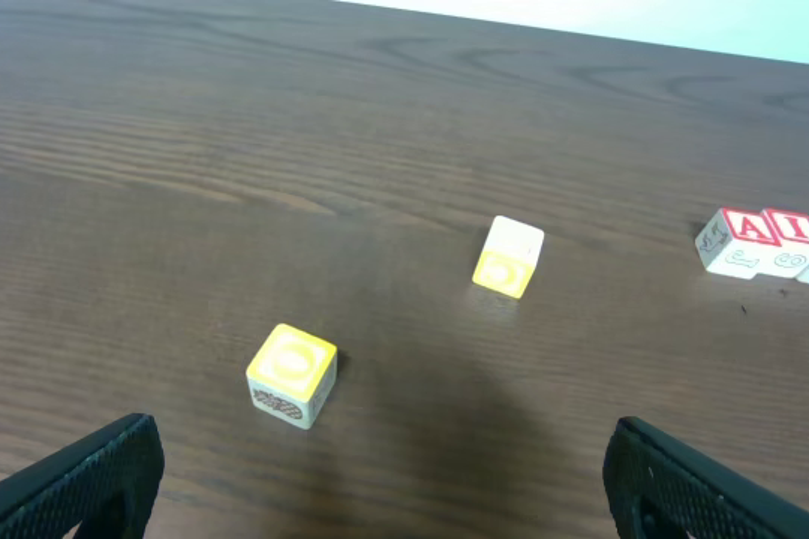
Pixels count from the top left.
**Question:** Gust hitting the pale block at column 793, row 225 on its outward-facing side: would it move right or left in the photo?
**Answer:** left

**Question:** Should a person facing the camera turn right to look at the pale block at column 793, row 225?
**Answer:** no

